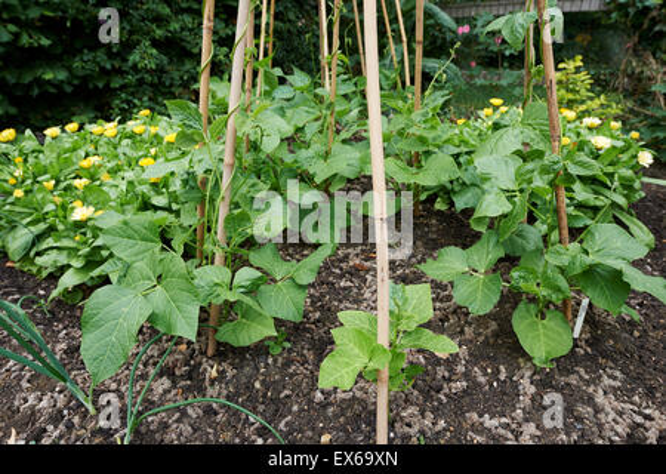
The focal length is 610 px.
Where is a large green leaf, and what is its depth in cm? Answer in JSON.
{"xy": [111, 329], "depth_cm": 78.1}
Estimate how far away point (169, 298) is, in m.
0.82
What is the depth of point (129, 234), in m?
0.92
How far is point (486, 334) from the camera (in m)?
1.04
